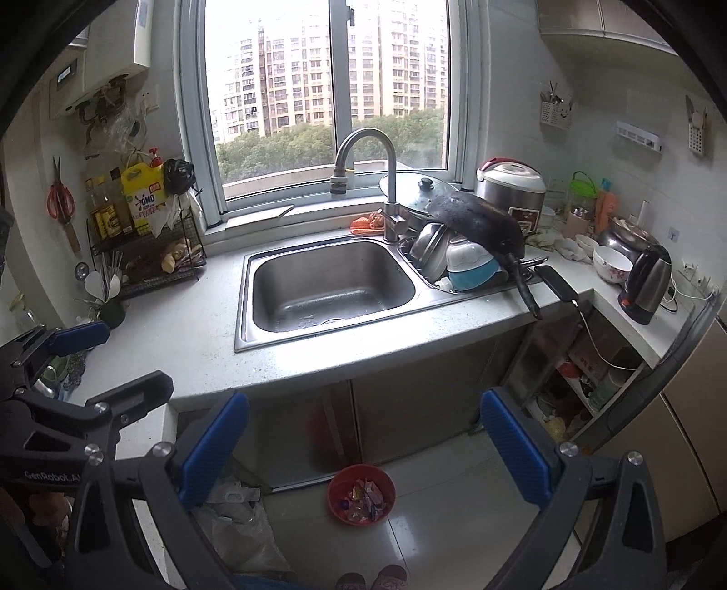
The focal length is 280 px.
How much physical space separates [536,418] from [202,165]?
1.606 metres

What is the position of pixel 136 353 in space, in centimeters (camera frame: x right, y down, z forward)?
(-52.2, 9.7, 46.4)

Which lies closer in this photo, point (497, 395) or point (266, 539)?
point (497, 395)

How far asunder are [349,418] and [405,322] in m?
0.278

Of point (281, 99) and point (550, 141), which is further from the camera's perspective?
point (550, 141)

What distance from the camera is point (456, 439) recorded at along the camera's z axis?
1049 mm

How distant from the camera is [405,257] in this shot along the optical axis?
0.733 metres

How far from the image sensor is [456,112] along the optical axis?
830 millimetres

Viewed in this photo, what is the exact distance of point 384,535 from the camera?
757mm

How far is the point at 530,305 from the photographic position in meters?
0.483

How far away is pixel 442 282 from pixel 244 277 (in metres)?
0.505

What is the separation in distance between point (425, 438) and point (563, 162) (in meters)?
1.346

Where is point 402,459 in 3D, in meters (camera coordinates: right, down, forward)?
(0.147, 0.596, 0.994)

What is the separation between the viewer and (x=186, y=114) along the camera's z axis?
20.92 inches

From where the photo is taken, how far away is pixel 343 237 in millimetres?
833

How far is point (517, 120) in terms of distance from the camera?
760 millimetres

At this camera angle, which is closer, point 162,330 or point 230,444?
point 230,444
